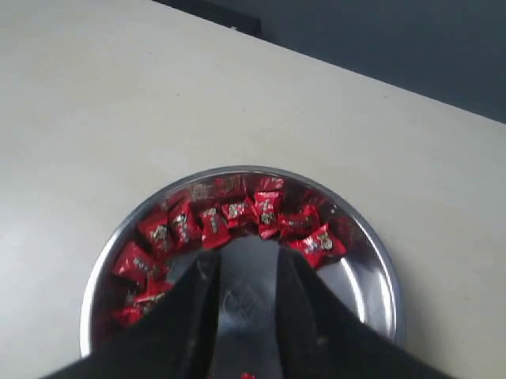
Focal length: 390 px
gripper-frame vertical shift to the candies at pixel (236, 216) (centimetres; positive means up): -8.9
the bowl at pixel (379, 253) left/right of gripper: right
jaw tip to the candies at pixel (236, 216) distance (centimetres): 23.4
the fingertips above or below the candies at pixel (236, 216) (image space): below
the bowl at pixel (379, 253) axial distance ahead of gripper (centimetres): 16.2
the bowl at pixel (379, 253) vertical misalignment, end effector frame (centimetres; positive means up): -9.4
